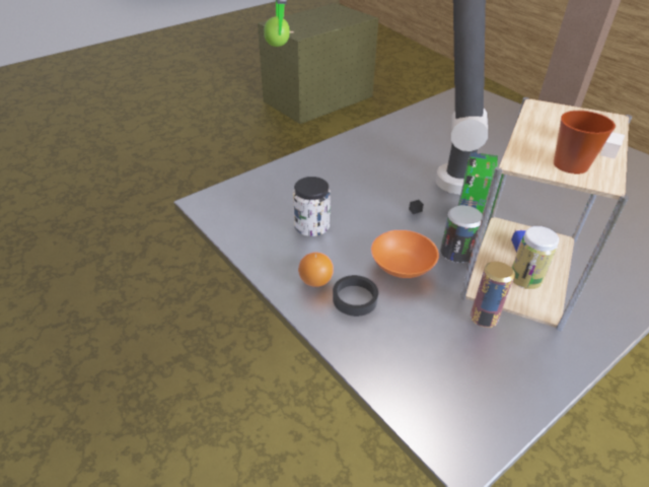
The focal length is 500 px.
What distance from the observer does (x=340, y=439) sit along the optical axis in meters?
1.70

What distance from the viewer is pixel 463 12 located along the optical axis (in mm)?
1069

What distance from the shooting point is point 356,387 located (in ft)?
2.91

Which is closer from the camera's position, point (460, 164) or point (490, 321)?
point (490, 321)

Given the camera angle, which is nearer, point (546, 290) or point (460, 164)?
point (546, 290)

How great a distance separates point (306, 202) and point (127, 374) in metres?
1.19

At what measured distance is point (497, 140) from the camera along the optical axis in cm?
154.7

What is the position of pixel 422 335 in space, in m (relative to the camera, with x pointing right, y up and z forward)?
(0.188, -0.177, 0.978)

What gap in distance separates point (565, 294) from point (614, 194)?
31.9 cm

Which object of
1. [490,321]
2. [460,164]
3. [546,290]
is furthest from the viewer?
[460,164]

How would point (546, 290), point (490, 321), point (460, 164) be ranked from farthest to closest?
point (460, 164) → point (546, 290) → point (490, 321)

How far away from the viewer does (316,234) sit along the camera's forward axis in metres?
1.19

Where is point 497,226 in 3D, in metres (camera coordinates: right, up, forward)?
(0.411, 0.040, 1.220)

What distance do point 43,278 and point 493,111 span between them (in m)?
2.04

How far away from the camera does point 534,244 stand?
98.9cm

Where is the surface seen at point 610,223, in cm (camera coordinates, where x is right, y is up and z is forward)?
(45.3, 3.1, 82.0)

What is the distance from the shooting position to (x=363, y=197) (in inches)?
51.94

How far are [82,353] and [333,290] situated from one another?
138.1 centimetres

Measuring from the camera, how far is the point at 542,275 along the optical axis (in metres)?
1.03

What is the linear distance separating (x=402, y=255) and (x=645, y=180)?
750 millimetres

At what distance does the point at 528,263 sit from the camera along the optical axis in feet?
3.34

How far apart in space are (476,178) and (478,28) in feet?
1.04
